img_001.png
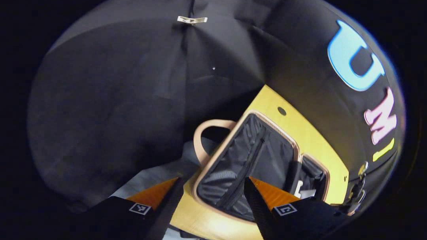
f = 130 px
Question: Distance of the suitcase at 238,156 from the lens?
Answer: It's about 279 mm away.

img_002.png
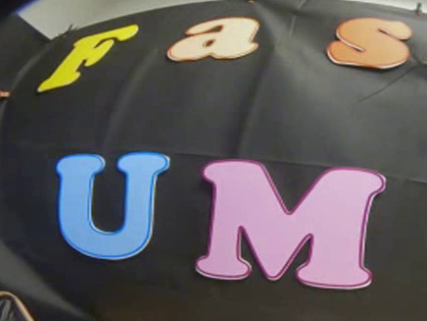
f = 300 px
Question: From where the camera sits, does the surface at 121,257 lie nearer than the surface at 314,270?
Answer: no

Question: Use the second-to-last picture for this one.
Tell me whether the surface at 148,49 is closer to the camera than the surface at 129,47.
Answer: no

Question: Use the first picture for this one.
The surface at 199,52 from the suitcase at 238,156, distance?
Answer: Around 441 mm.

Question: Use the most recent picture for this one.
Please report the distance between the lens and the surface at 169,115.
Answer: It's roughly 701 mm from the lens.

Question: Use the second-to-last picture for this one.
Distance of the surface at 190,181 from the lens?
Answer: About 246 mm.

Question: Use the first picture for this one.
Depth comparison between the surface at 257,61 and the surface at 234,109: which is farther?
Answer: The more distant is the surface at 234,109.

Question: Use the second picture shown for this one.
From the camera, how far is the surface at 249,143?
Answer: Estimated at 603 mm.

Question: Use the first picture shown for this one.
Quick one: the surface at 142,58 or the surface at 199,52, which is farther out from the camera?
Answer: The surface at 199,52 is farther.

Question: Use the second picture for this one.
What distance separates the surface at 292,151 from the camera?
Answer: Approximately 566 mm.

